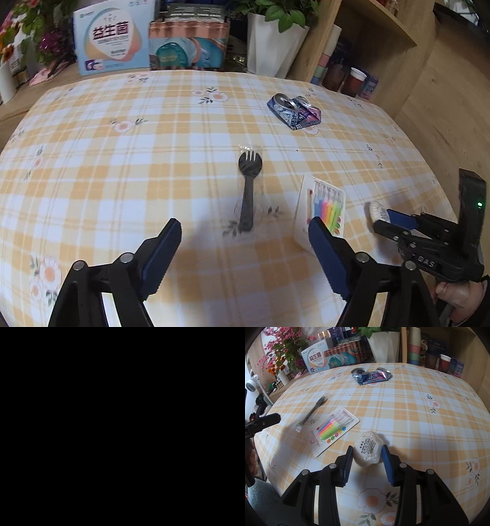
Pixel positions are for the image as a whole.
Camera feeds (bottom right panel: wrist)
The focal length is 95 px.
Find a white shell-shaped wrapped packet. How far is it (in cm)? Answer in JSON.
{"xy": [367, 440], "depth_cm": 12.2}
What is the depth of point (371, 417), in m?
0.178
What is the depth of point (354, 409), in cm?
19.9
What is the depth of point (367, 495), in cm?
10.0
